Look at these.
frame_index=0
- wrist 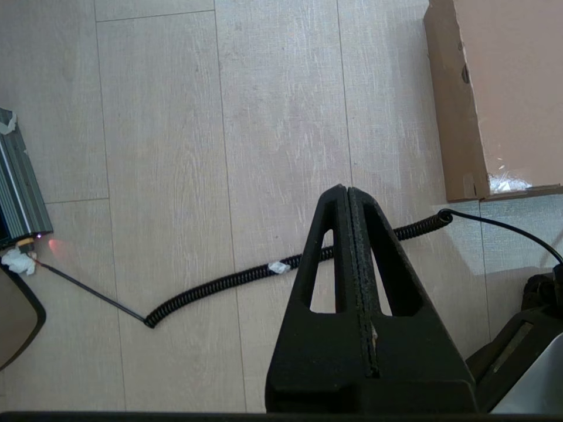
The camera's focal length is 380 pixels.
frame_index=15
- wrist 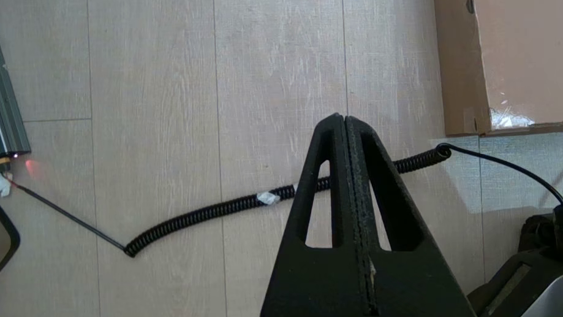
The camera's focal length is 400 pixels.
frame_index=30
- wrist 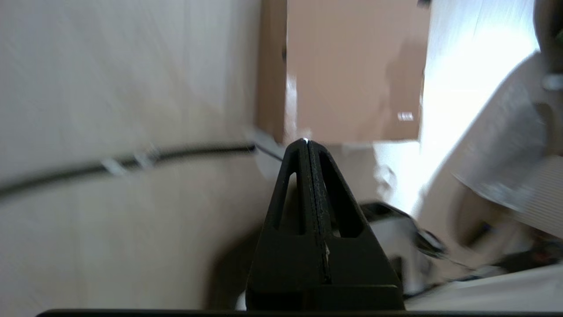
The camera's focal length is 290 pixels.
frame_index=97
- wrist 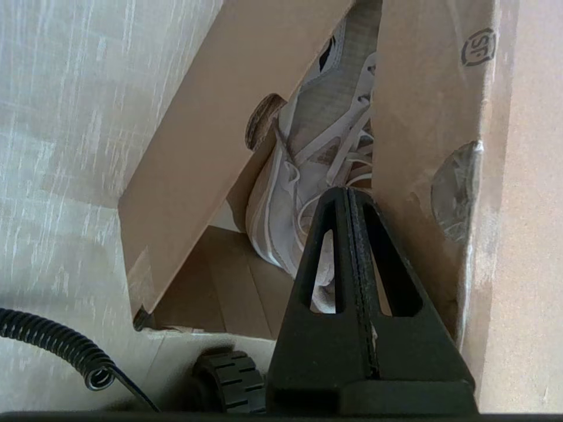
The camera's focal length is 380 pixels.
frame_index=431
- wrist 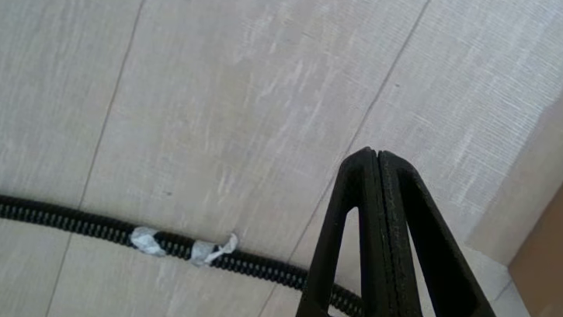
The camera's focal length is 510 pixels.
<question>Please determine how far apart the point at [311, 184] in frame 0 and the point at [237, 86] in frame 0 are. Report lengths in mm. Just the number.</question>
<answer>212</answer>
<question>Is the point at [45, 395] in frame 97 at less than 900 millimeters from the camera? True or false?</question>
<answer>true</answer>
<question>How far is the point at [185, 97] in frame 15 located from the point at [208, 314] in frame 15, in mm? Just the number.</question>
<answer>361</answer>
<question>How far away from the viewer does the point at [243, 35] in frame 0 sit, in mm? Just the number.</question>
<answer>667</answer>
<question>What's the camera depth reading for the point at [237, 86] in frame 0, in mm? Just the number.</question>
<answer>661</answer>
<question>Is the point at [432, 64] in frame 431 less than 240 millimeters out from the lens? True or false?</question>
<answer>false</answer>
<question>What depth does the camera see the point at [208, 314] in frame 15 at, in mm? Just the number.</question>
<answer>672</answer>
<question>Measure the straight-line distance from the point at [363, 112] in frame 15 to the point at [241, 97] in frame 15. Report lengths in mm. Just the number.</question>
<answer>195</answer>
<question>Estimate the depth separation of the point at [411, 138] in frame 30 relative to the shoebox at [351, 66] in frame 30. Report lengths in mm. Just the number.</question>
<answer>89</answer>
